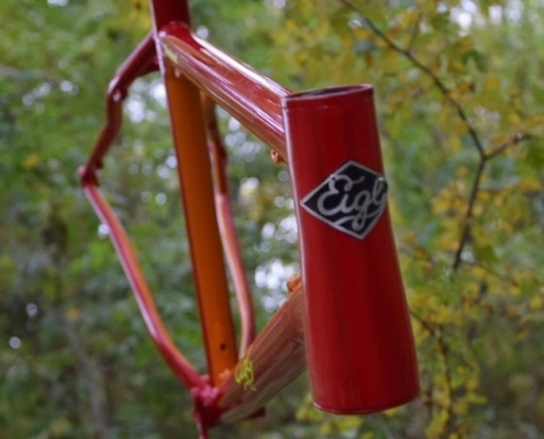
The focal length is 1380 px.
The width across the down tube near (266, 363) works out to 45 millimetres.
